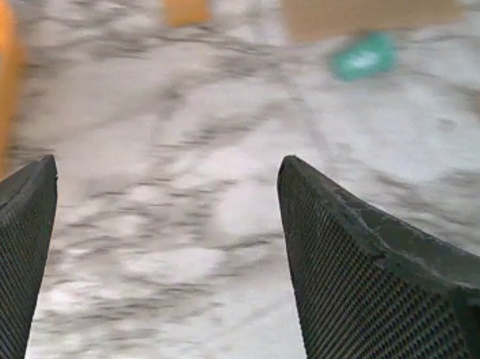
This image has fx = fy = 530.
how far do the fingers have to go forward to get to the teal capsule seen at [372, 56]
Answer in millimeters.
220mm
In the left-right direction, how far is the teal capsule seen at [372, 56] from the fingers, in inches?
6.3in to the right
